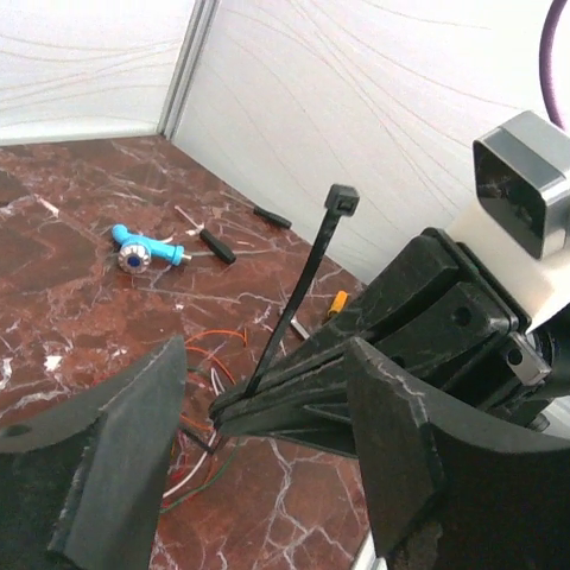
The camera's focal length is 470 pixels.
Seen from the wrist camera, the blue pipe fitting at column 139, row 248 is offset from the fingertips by 14.6 cm left.
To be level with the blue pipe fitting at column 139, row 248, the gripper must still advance 31.1 cm.
